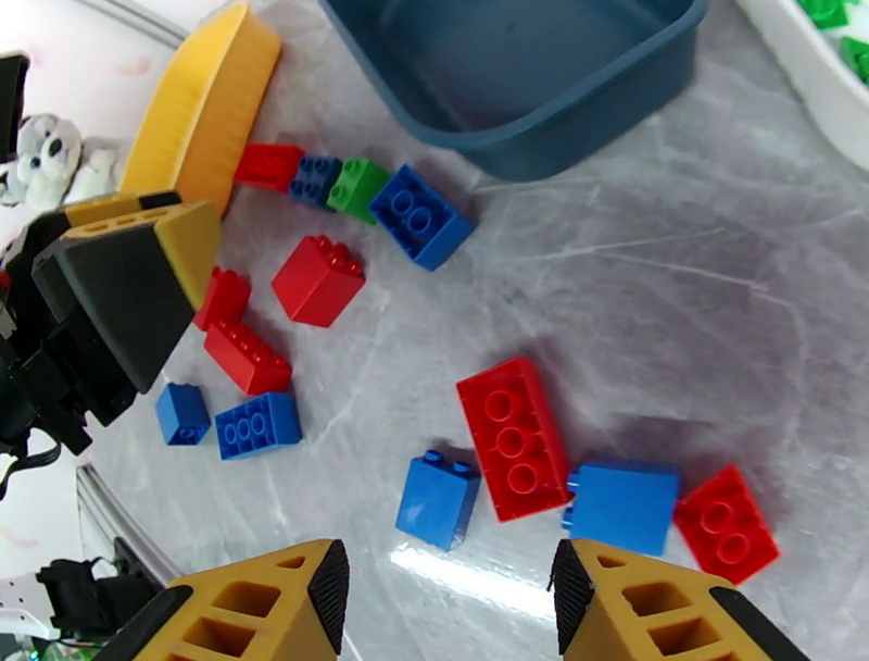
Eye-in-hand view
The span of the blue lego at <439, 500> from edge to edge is 3 cm.
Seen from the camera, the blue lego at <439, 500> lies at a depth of 20 cm.
